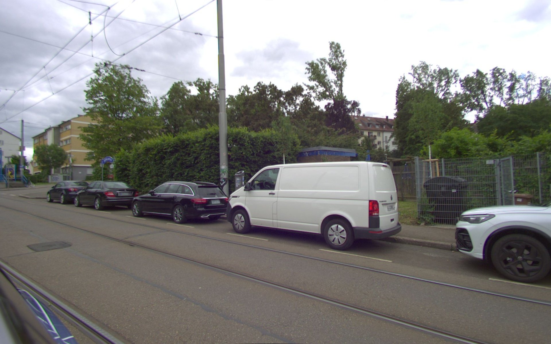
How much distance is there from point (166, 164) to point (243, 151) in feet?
18.6

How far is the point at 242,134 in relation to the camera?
14.1 m

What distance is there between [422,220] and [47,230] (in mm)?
10703

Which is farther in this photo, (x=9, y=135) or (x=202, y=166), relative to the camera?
(x=9, y=135)

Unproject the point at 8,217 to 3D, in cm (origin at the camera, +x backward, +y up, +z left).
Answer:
(-1035, -163, 951)

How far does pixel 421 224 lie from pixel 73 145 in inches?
2493

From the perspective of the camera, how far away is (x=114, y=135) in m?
27.4

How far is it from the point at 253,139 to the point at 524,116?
6151 cm

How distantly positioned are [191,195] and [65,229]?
3.51 m

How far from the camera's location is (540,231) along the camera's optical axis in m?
4.32

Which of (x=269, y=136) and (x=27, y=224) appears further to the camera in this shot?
(x=269, y=136)

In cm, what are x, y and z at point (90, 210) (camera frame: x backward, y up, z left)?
(-1254, -168, 791)

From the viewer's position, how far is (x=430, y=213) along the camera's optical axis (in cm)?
874

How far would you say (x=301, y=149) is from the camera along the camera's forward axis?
56.0 ft

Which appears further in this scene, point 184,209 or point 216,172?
point 216,172

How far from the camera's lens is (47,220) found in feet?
31.5

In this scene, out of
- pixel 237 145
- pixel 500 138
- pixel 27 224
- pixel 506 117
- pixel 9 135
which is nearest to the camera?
pixel 27 224

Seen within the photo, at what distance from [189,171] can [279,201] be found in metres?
9.84

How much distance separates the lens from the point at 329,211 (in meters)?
6.28

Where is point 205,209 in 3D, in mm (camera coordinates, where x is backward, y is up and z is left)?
(-9600, -1267, 2210)

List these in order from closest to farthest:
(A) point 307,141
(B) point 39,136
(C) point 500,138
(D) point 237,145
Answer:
(C) point 500,138 < (D) point 237,145 < (A) point 307,141 < (B) point 39,136

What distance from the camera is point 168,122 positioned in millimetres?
45164

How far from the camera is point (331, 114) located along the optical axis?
5115 centimetres
